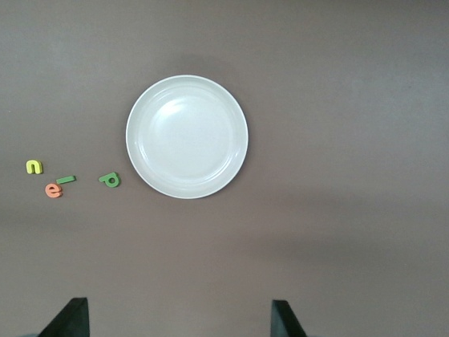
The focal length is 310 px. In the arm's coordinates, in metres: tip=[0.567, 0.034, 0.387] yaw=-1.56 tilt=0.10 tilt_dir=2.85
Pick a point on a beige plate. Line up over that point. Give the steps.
Beige plate: pixel (187, 136)
Going straight down, the gripper lands at: (201, 182)
Gap right in the image ~ -0.023 m
Gap up in the image ~ 0.077 m
Image right, in the arm's axes = (cos(yaw), sin(yaw)) = (cos(-1.56), sin(-1.56)) = (0.011, -1.000)
Image up, in the arm's axes = (-sin(yaw), cos(yaw)) = (1.000, 0.011)
Move = gap right * image right + gap up * image up = -0.023 * (0.011, -1.000) + 0.077 * (1.000, 0.011) = (0.077, 0.024) m
New position = tip + move = (0.567, 0.034) + (0.077, 0.024) = (0.644, 0.058) m
Distance to move = sqrt(0.077**2 + 0.024**2) = 0.081 m
Lined up before moving (within 0.02 m)? 0.081 >= 0.02, so no
